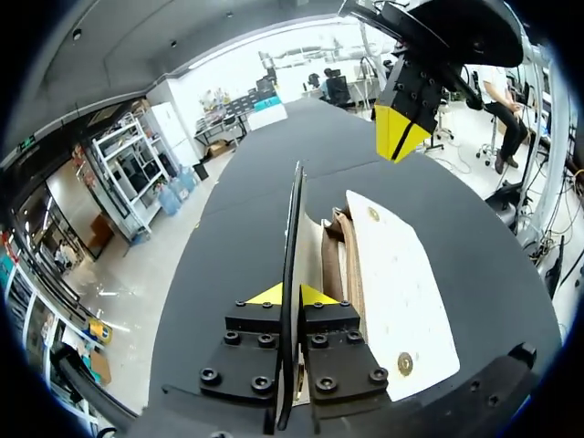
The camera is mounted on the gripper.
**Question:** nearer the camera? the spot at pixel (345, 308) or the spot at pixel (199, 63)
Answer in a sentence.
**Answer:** The spot at pixel (345, 308) is nearer.

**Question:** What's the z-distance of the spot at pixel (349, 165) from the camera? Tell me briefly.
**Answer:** Roughly 50.4 centimeters from the viewpoint.

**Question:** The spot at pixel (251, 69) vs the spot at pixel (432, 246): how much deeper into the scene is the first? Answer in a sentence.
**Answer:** The spot at pixel (251, 69) is farther by 401.2 centimeters.

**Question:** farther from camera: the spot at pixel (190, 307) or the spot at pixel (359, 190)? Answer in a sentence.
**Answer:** I think the spot at pixel (359, 190).

